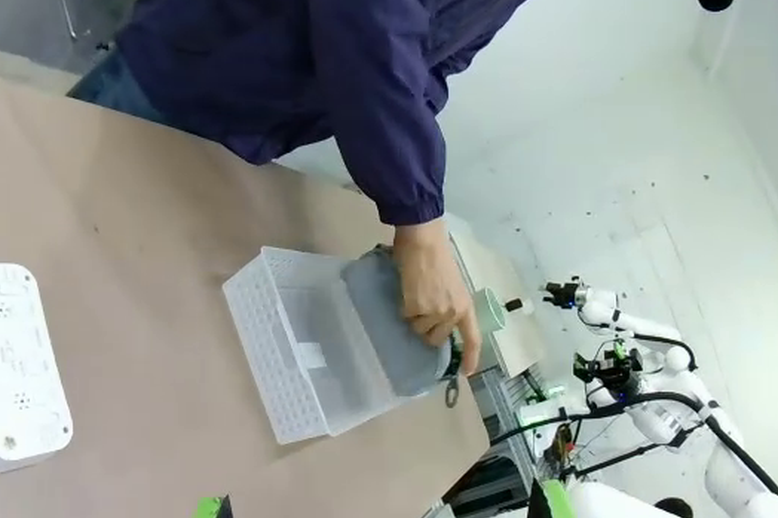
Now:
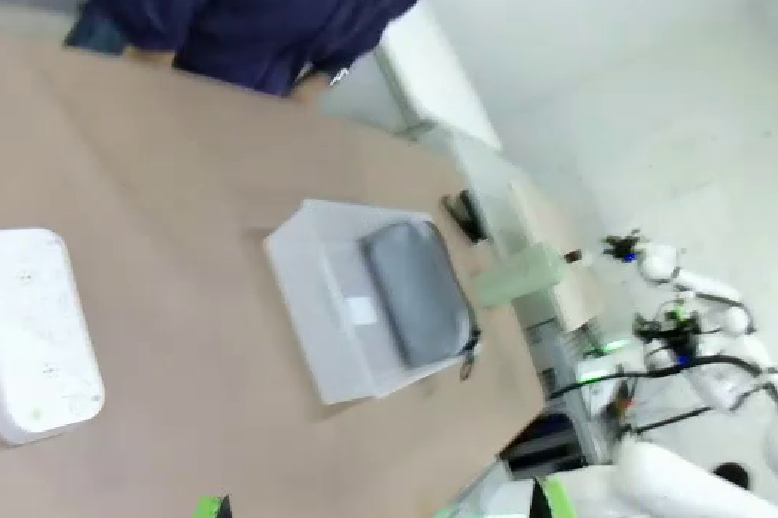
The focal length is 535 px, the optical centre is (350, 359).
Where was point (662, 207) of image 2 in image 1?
[602, 254]
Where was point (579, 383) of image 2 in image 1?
[523, 427]
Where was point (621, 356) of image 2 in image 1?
[563, 400]
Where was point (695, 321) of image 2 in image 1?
[635, 358]
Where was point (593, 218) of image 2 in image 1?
[533, 268]
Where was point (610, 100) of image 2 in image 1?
[552, 151]
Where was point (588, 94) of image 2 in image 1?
[530, 145]
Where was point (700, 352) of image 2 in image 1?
[641, 389]
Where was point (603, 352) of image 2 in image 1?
[545, 397]
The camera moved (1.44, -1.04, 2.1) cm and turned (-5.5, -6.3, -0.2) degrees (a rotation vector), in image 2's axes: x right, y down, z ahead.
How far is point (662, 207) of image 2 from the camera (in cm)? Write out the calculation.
In image 1: (602, 254)
Lens distortion: too large to triangulate
Depth ≈ 331.4 cm
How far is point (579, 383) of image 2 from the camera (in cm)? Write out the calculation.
In image 1: (523, 427)
Lens distortion: too large to triangulate
Depth ≈ 202.8 cm
